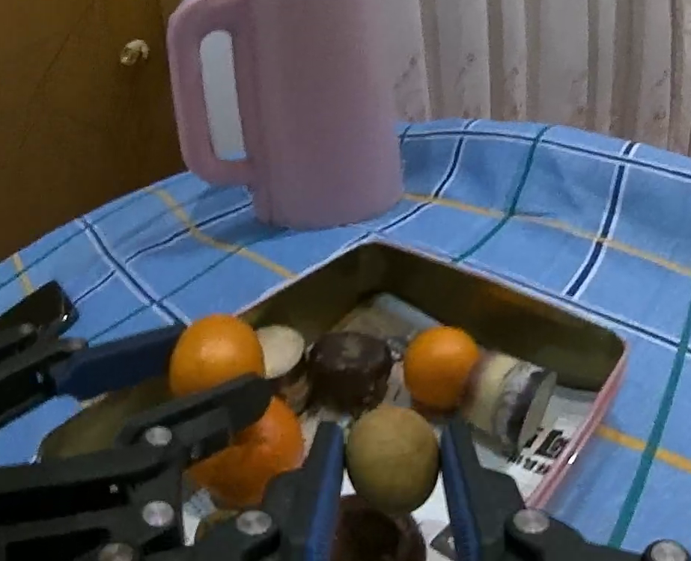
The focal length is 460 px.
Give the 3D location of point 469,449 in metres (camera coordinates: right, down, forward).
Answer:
(0.029, 0.039, 0.099)

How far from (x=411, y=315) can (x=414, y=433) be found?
0.138 meters

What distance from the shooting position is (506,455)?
0.166 meters

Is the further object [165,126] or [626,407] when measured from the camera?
[165,126]

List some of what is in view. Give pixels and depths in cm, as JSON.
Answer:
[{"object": "greenish-brown round fruit", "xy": [391, 468], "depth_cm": 10.6}]

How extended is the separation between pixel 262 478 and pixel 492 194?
29.9cm

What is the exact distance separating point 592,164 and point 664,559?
32.9 cm

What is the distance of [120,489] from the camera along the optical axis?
9.0 cm

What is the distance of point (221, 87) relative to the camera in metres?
0.914

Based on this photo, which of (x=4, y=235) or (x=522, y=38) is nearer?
(x=4, y=235)

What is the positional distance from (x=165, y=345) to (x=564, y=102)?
120.3 centimetres

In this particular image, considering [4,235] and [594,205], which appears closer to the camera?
[594,205]

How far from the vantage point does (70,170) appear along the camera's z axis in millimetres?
868

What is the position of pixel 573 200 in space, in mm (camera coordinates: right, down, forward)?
(174, -65, 319)

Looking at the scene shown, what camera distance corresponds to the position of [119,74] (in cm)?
85.0

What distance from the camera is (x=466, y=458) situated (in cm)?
9.5

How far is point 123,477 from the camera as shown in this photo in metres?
0.090

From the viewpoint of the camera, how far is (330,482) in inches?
3.66
